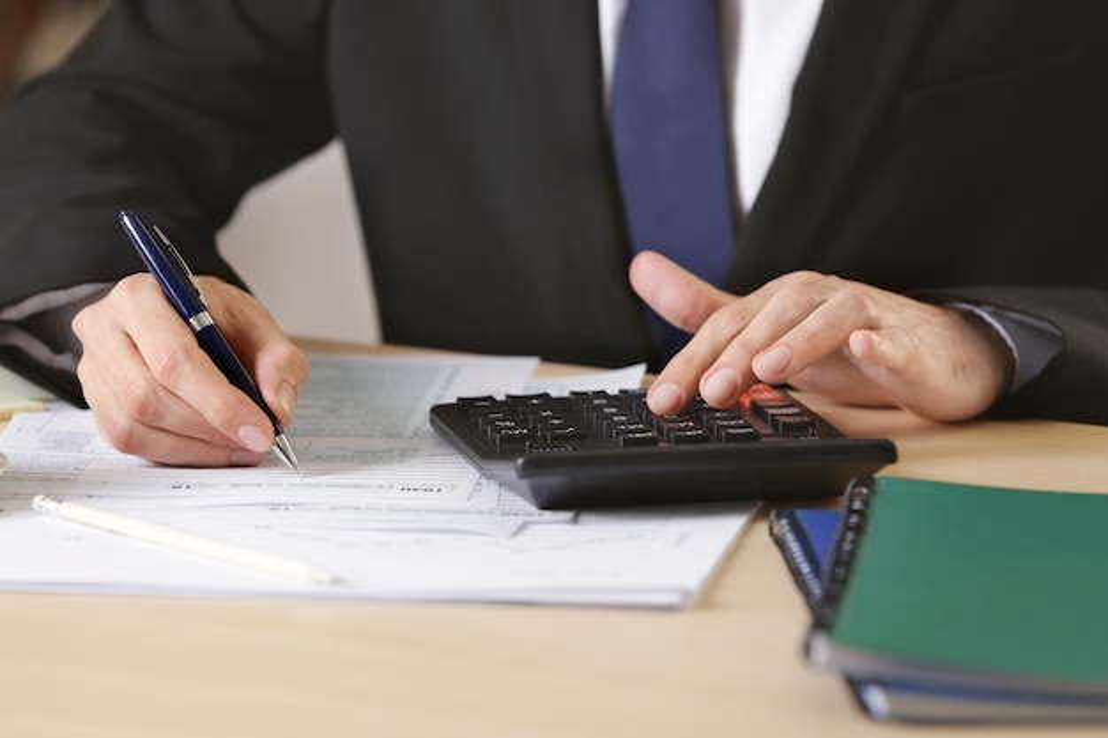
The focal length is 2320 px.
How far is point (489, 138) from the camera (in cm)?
140.5
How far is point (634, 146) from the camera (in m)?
1.299
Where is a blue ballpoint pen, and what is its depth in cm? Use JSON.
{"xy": [197, 314], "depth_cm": 100.1}
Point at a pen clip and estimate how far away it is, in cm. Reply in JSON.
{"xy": [181, 264], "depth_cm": 101.8}
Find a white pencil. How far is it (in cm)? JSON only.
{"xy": [181, 540], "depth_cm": 88.3}
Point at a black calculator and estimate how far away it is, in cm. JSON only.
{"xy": [654, 448], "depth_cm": 91.3}
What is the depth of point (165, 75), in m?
1.390
